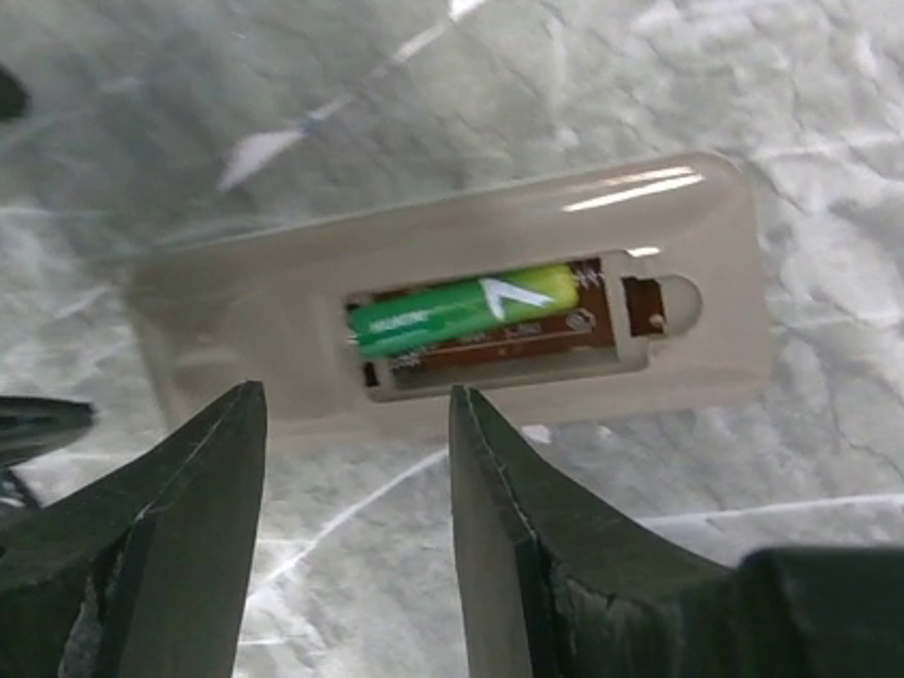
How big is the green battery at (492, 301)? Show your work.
Real span ≈ 4.3 cm
Edges: (356, 336), (576, 281)
Span in pixels = √((576 − 356)² + (336 − 281)²) = 227 px
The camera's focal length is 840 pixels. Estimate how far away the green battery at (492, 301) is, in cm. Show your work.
Distance = focal length × real span / span in pixels = 840 × 4.3 / 227 = 15.9 cm
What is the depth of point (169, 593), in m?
0.09
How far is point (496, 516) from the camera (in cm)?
8.8
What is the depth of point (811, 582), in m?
0.03
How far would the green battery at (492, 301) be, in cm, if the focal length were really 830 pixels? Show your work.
Distance = focal length × real span / span in pixels = 830 × 4.3 / 227 = 15.7 cm
